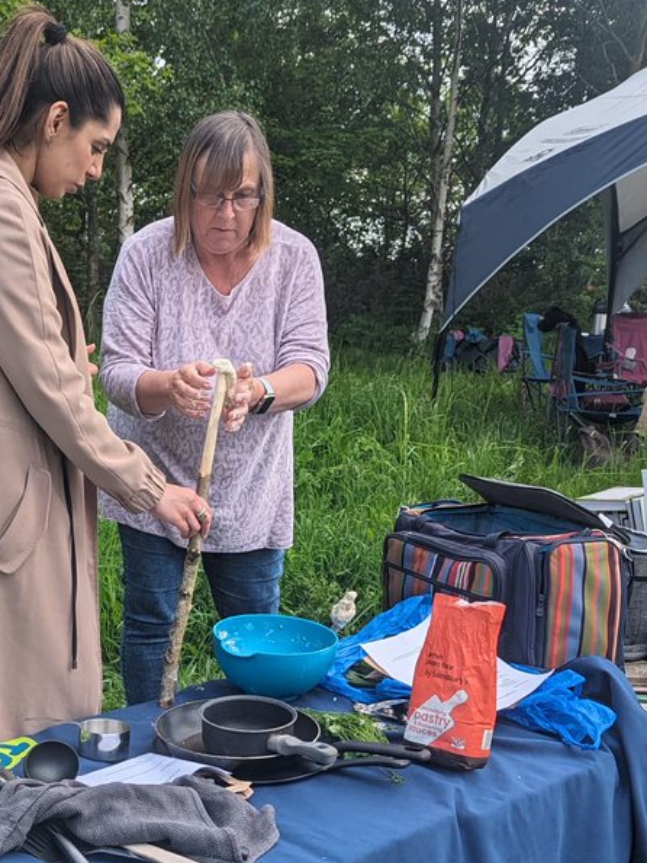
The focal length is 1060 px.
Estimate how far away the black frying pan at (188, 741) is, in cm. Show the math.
Edges: (155, 723), (321, 740)
Real span ≈ 27.0 cm
Span in pixels = √((321 − 155)² + (740 − 723)²) = 167 px
Depth = focal length × real span ÷ span in pixels = 1060 × 27.0 ÷ 167 = 171.4 cm
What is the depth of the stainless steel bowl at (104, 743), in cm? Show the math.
Edges: (78, 739), (130, 739)
Real span ≈ 8.4 cm
Span in pixels = 130 − 78 = 52 px
Depth = focal length × real span ÷ span in pixels = 1060 × 8.4 ÷ 52 = 171.2 cm
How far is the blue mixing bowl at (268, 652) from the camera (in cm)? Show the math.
Edges: (213, 648), (338, 648)
Real span ≈ 22.1 cm
Span in pixels = 338 − 213 = 125 px
Depth = focal length × real span ÷ span in pixels = 1060 × 22.1 ÷ 125 = 187.4 cm
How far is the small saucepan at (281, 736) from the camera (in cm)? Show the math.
Edges: (201, 721), (429, 748)
Real span ≈ 36.2 cm
Span in pixels = √((429 − 201)² + (748 − 721)²) = 230 px
Depth = focal length × real span ÷ span in pixels = 1060 × 36.2 ÷ 230 = 166.8 cm
